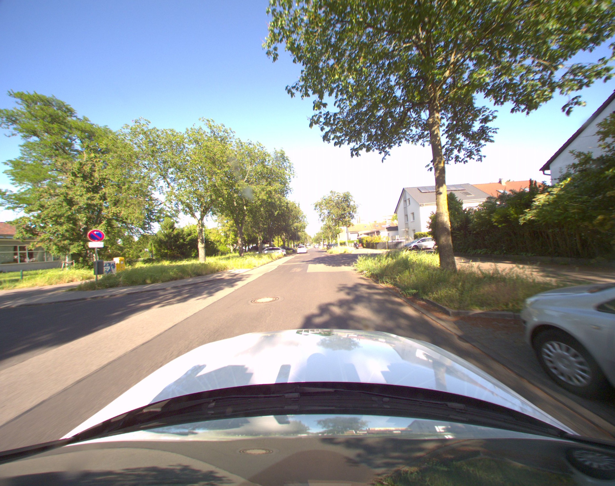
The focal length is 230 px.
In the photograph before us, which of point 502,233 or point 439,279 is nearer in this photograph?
point 439,279

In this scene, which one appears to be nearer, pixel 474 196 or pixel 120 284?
pixel 120 284

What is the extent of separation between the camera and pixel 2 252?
29.1 meters

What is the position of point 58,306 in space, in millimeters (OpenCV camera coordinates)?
(-8613, 2164, 7805)

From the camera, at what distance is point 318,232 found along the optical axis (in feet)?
248

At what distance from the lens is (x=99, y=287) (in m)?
10.6

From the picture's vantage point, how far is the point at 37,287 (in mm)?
12617

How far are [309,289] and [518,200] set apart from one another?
11.2m

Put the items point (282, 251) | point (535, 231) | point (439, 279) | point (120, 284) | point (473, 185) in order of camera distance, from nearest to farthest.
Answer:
point (439, 279) < point (535, 231) < point (120, 284) < point (282, 251) < point (473, 185)

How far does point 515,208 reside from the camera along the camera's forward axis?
10.4 metres

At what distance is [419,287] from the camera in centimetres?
622

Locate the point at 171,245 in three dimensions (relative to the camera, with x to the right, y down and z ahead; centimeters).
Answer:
(-1712, 42, 2802)

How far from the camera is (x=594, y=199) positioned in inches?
291

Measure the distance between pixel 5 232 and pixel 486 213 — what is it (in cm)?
8047

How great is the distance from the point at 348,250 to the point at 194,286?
2294cm

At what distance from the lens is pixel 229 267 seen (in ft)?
57.3

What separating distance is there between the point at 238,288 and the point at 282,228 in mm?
36357

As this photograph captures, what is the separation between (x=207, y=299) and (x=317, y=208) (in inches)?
1151

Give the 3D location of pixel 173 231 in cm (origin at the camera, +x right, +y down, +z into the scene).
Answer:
(-1760, -127, 2930)

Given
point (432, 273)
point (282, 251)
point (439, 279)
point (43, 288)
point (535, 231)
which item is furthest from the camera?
point (282, 251)

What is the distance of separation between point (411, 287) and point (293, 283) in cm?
458

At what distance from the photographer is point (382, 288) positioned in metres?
7.52

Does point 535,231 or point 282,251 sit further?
point 282,251
